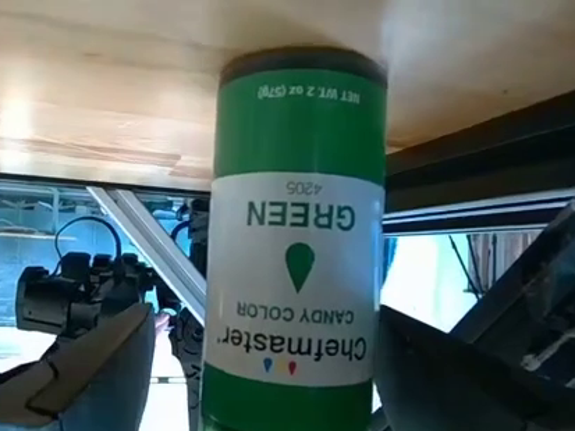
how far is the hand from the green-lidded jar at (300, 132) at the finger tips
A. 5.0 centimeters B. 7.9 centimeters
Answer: A
